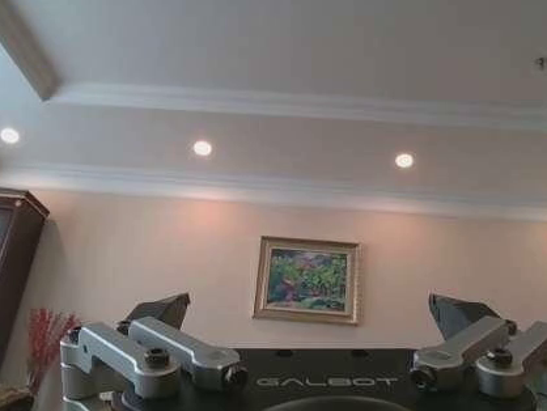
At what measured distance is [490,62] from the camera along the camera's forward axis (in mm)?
2932

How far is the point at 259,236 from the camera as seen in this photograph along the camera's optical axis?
412.8cm

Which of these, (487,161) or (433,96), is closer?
(433,96)

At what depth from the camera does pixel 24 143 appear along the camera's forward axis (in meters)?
4.120

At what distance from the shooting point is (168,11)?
2.801 m

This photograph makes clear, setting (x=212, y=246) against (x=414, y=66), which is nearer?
(x=414, y=66)

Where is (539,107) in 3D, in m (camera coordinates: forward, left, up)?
(3.289, -1.751, 0.642)

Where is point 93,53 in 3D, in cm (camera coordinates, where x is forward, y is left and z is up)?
(319.3, 112.3, 95.7)

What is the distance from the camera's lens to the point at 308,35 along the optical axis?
9.437 feet

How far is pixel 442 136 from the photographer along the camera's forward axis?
3.486 meters

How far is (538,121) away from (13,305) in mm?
3932

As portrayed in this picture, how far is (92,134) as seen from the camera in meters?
3.887

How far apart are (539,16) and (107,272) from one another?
338.9 cm

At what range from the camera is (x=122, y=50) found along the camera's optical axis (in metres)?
3.140

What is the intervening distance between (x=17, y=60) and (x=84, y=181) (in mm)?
1414

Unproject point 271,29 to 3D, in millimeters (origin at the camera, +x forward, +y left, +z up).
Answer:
(2858, 8, 995)

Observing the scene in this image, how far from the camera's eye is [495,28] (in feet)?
8.813

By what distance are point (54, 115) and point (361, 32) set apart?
89.48 inches

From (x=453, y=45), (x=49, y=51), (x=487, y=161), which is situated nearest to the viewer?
(x=453, y=45)

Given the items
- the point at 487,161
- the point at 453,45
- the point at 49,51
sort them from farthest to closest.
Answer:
the point at 487,161, the point at 49,51, the point at 453,45

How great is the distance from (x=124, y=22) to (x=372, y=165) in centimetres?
205.4

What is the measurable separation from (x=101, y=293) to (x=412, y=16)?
9.673ft
